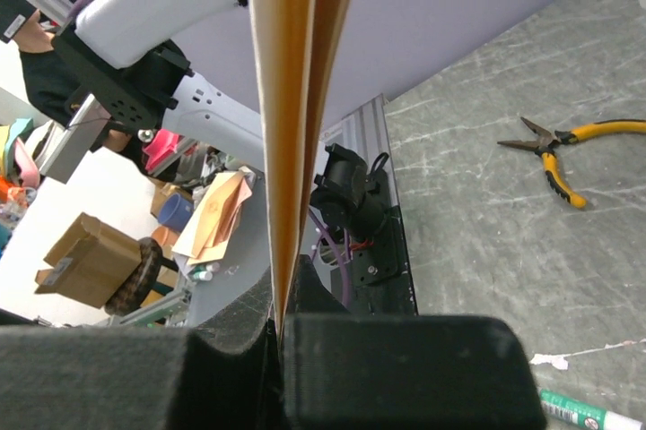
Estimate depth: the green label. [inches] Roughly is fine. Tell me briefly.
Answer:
Along the camera's viewing axis, the green label is 13 in out.
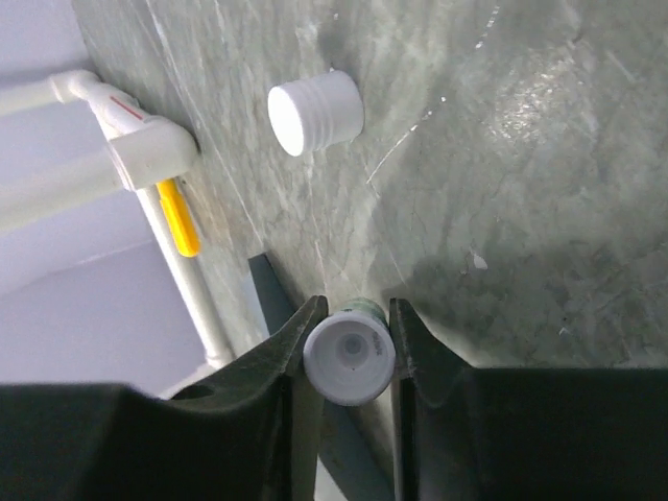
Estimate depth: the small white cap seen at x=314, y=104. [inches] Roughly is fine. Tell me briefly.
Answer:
Along the camera's viewing axis, the small white cap seen at x=314, y=104 is 5 in out.
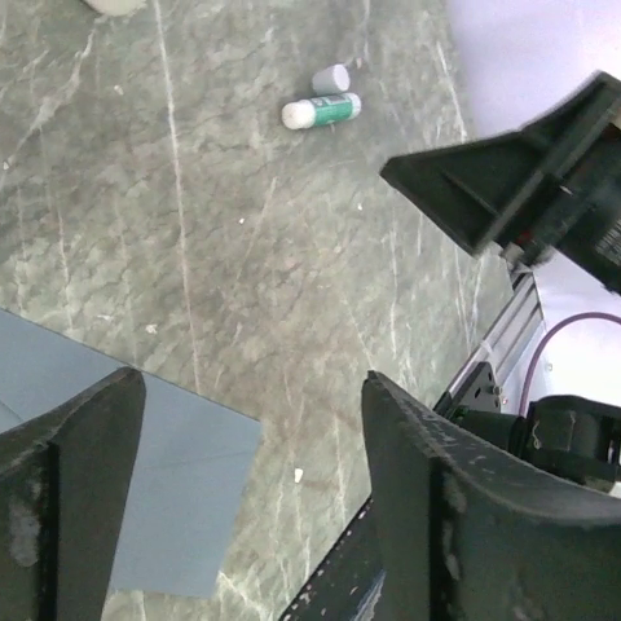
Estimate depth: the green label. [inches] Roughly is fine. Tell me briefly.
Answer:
Along the camera's viewing axis, the green label is 16 in out.
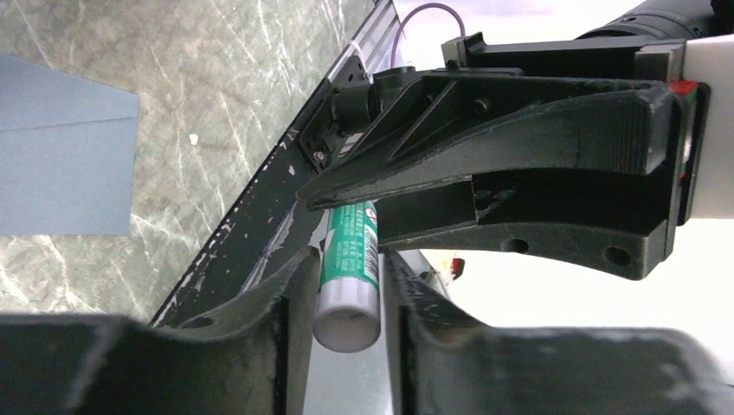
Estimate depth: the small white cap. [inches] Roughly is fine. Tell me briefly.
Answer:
Along the camera's viewing axis, the small white cap is 4 in out.
